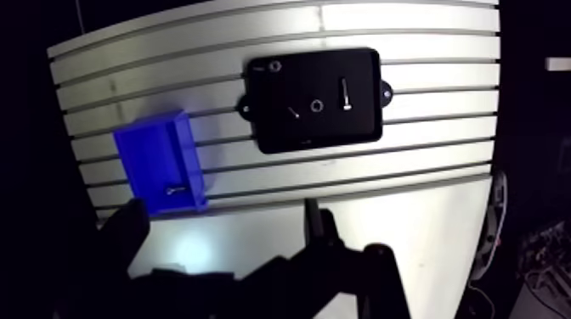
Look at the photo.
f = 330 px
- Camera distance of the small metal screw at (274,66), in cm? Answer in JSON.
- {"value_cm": 46.8}
